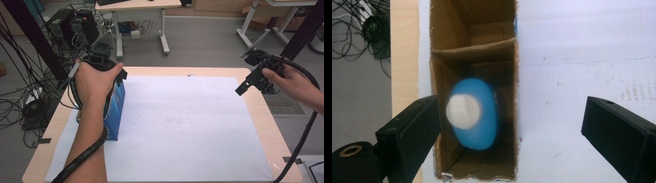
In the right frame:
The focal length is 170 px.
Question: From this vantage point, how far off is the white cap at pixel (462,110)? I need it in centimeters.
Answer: approximately 14.3 cm

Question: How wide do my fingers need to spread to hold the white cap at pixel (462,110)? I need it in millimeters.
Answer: approximately 29 mm

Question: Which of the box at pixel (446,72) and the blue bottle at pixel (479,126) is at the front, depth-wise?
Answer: the blue bottle

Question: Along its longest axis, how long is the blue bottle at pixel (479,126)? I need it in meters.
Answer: approximately 0.077 m

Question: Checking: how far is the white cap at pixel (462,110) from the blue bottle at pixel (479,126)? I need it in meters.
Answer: approximately 0.029 m

